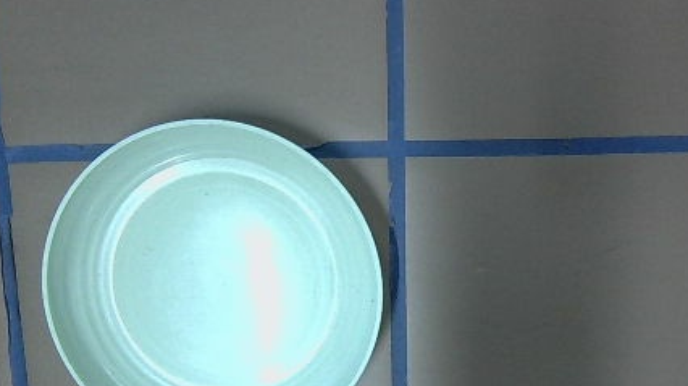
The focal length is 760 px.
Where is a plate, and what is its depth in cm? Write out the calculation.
Position in the image: (212, 283)
Opposite edges: (44, 298), (381, 269)
Apparent span = √((381 − 44)² + (298 − 269)²) = 338 px
True span ≈ 19.5 cm
Depth = focal length × true span ÷ apparent span = 760 × 19.5 ÷ 338 = 43.8 cm
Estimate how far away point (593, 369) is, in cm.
46.3
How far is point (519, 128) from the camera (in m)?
0.439
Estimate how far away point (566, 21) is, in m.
0.428
